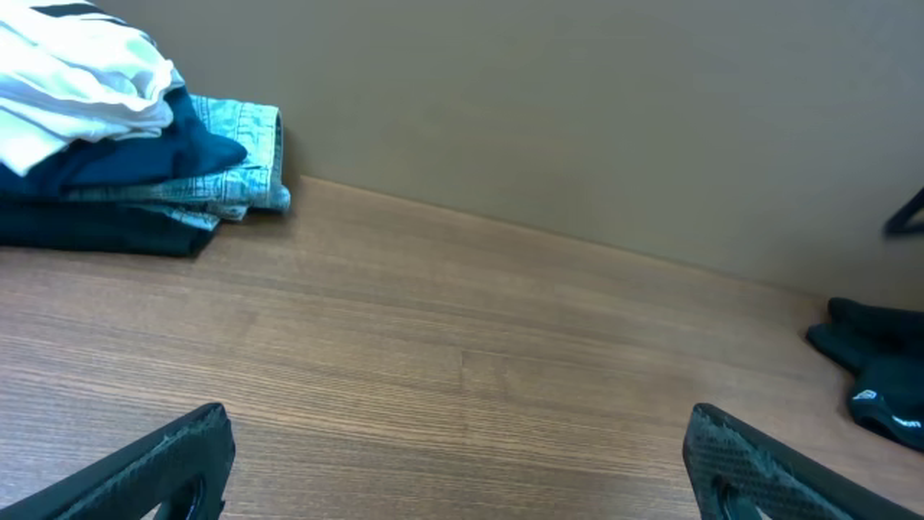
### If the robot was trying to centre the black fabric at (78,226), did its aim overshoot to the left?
No

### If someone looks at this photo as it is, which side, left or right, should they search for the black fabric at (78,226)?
Left

